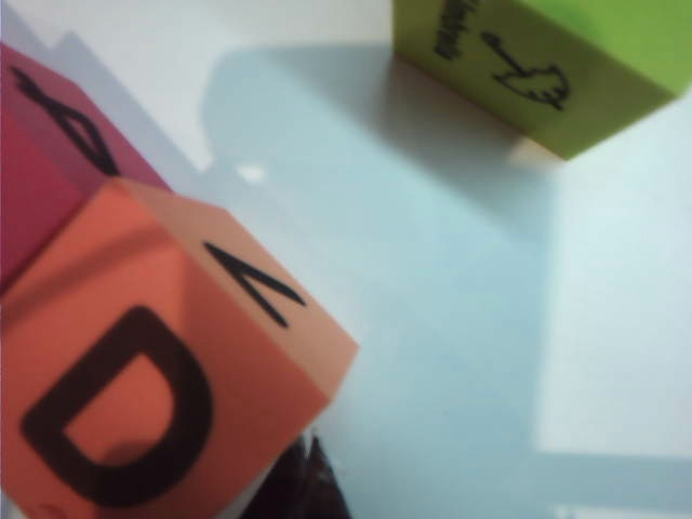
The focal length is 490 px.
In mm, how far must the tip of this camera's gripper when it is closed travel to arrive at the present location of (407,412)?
39

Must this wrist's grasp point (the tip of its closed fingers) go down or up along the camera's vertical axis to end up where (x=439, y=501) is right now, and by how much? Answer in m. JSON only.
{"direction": "down", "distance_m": 0.025}

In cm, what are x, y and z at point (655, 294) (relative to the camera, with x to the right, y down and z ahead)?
(7.5, 0.9, 12.2)

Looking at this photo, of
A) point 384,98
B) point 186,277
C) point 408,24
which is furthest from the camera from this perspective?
point 384,98

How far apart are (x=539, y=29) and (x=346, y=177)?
60 mm

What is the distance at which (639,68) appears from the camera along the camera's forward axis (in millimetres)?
75

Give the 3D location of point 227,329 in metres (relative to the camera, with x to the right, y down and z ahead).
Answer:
(-0.020, 0.011, 0.078)

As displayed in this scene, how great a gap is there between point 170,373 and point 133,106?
8.6 centimetres

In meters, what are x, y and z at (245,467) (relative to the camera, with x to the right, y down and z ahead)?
(-0.017, 0.034, 0.079)

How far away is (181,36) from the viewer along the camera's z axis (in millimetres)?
132

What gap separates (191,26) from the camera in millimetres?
132

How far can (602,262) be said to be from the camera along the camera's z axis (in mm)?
123

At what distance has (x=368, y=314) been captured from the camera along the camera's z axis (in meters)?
0.128

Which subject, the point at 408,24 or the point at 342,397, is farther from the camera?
the point at 342,397

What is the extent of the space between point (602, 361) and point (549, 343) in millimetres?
13

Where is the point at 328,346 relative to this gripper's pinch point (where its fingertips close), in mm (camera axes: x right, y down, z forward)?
(4, -19, 5)

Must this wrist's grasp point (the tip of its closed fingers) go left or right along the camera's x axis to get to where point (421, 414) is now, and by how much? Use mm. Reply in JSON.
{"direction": "right", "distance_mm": 27}

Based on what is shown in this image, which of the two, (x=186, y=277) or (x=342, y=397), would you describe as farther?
(x=342, y=397)

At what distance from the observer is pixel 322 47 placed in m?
0.129

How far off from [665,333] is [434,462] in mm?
66

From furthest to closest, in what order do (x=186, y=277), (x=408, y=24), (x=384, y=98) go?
(x=384, y=98)
(x=408, y=24)
(x=186, y=277)

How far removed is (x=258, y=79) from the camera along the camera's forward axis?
0.428 ft

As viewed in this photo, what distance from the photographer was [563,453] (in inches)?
4.87

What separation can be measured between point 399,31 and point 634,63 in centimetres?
5.5

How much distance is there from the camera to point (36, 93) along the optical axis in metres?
0.100
